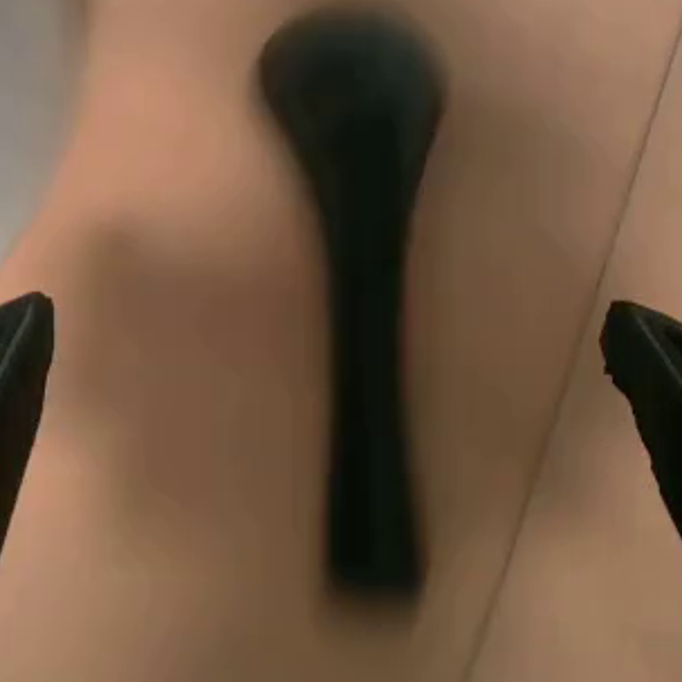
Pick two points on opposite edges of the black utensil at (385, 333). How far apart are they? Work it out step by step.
Real span ≈ 15.7 cm
Edge pixels: (340, 9), (420, 582)
Span in pixels = √((420 − 340)² + (582 − 9)²) = 579 px
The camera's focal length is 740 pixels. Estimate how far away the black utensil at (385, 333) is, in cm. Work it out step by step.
Distance from the camera = focal length × real span / span in pixels = 740 × 15.7 / 579 = 20.1 cm
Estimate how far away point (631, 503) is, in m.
0.183
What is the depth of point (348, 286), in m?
0.191
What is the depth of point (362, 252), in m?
0.194
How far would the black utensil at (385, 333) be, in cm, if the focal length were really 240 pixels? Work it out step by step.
Distance from the camera = focal length × real span / span in pixels = 240 × 15.7 / 579 = 6.5 cm
